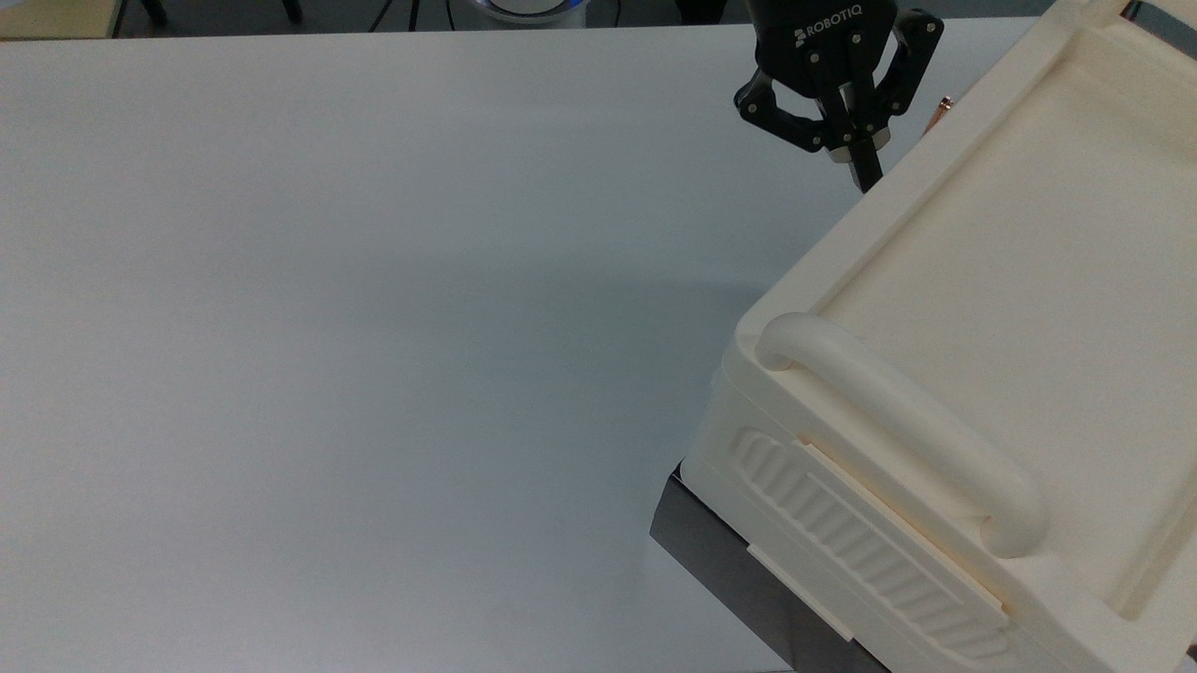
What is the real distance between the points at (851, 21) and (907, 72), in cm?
4.8
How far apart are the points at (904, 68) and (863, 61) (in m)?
0.028
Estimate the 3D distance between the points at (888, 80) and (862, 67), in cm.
3.8
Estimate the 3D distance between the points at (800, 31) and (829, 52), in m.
0.023
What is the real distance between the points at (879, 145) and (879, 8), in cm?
8.5
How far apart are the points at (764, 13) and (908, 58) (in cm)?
9.5
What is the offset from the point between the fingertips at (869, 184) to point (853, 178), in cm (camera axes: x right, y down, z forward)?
-1.3, -0.2, -1.0
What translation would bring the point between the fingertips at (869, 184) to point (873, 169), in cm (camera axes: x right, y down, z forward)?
-0.3, -0.6, -1.7
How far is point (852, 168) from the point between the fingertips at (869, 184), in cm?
2.2
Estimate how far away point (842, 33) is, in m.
0.486
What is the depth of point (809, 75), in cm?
49.1
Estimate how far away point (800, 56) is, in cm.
49.3
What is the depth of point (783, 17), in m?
0.464
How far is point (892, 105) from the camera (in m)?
0.509
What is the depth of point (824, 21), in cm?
48.3
